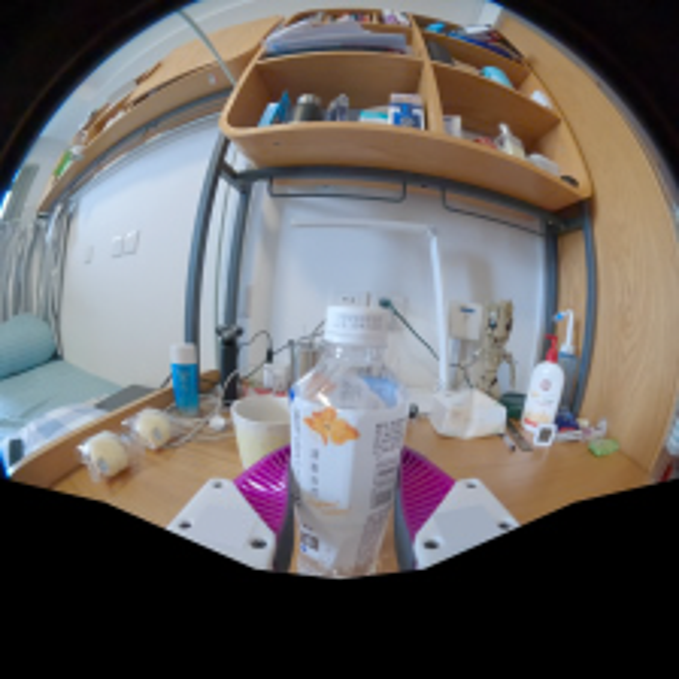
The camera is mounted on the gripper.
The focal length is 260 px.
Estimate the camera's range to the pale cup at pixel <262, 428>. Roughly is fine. 25 centimetres
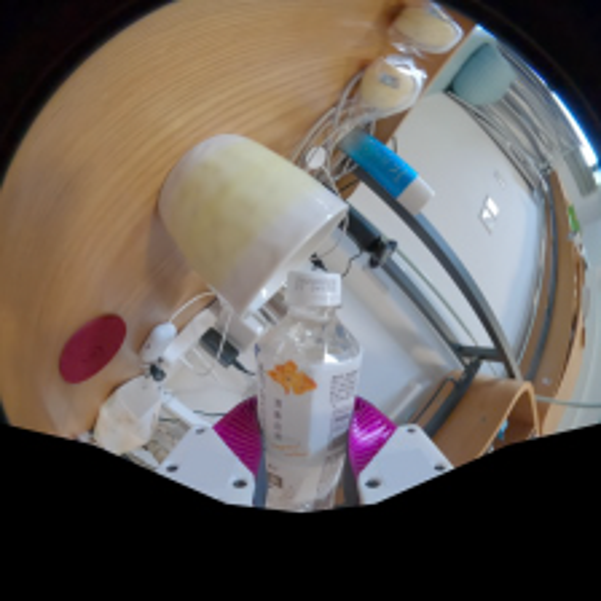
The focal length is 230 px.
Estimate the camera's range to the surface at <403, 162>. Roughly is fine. 22 centimetres
